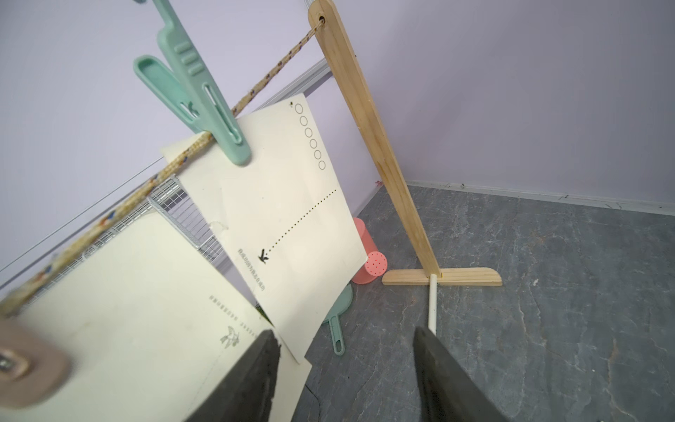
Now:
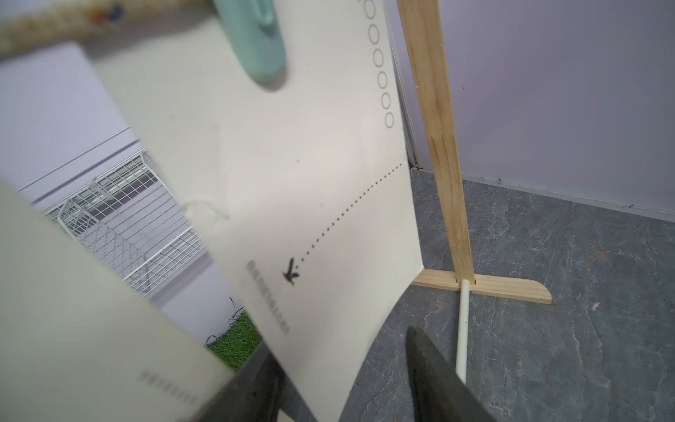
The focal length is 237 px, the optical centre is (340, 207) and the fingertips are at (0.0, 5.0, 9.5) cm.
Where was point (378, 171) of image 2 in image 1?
[318, 196]
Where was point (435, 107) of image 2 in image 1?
[375, 140]
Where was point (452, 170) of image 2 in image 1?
[398, 184]
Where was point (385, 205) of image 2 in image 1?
[326, 217]
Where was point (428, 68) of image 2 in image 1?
[364, 115]
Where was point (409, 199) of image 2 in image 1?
[352, 211]
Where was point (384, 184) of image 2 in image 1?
[323, 203]
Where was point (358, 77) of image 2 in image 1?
[295, 146]
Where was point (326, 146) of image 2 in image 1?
[283, 185]
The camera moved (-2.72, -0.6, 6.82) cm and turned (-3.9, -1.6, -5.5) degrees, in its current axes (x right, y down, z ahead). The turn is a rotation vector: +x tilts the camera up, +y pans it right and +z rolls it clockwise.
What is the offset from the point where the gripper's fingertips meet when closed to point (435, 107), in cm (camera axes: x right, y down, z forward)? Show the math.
Match in image 1: (375, 140)
Lens distortion: small
Without the rotation = (375, 140) rotated by (3.9, 1.6, 5.5) degrees = (390, 126)
Shift in x = 390 - 435 = -45 px
Pixels from centre = 390 - 340 = 50 px
Depth = (focal length × move right - pixels from centre × move ahead) / shift = (237 × (-2.72) - 50 × 6.82) / (-45) = (-644.64 - 341) / (-45) = -985.64 / (-45) = 21.9 cm
Right of the camera ≈ 8.7 cm
Down from the camera ≈ -8.7 cm
Offset = (right, down, depth) - fingertips = (8.7, -8.7, 21.9) - (0.0, 5.0, 9.5) = (8.7, -13.7, 12.4) cm
Between the fingers? no
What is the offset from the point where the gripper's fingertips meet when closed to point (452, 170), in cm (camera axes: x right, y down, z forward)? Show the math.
Match in image 1: (398, 184)
Lens distortion: small
Without the rotation = (398, 184) rotated by (3.9, 1.6, 5.5) degrees = (408, 173)
Shift in x = 408 - 452 = -44 px
Pixels from centre = 408 - 340 = 68 px
Depth = (focal length × move right - pixels from centre × move ahead) / shift = (237 × (-2.72) - 68 × 6.82) / (-44) = (-644.64 - 463.76) / (-44) = -1108.4 / (-44) = 25.2 cm
Right of the camera ≈ 11.9 cm
Down from the camera ≈ -3.7 cm
Offset = (right, down, depth) - fingertips = (11.9, -3.7, 25.2) - (0.0, 5.0, 9.5) = (11.9, -8.7, 15.7) cm
Between the fingers? no
